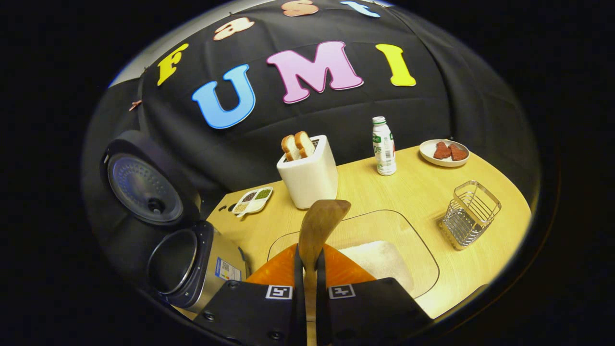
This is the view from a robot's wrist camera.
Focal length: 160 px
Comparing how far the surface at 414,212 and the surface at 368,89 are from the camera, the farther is the surface at 368,89.
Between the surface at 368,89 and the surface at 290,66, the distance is 35 cm.
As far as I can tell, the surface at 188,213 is 22 cm from the camera.
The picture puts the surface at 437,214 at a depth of 24 cm.
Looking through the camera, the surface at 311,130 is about 64 cm away.
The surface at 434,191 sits 30 cm from the camera.
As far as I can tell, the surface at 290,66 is 49 cm from the camera.
